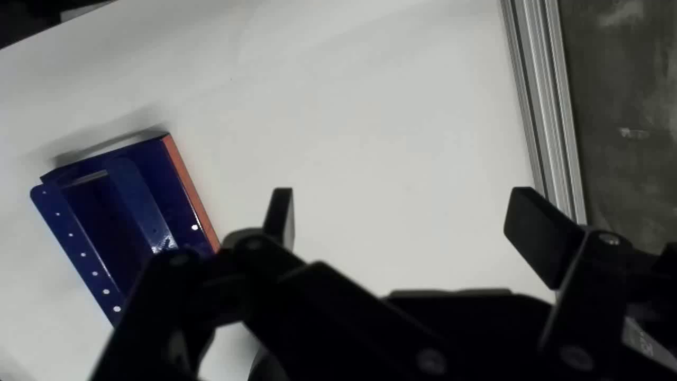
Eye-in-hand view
Question: Which of these two is further from the camera: pixel (136,159), pixel (479,46)?
Answer: Pixel (479,46), I'd say.

Question: Find the distance between pixel (207,236) and the camera. [inches]
Answer: Pixel (207,236) sits about 15.1 inches away.

Question: camera to pixel (76,19) distance pls
[inches]
Answer: Looks like 13.3 inches.

Question: Compute the norm of the vector from pixel (207,236) to pixel (394,19). [inches]
Answer: Approximately 11.3 inches.

Question: camera to pixel (281,56) distance pls
[inches]
Answer: About 15.0 inches.

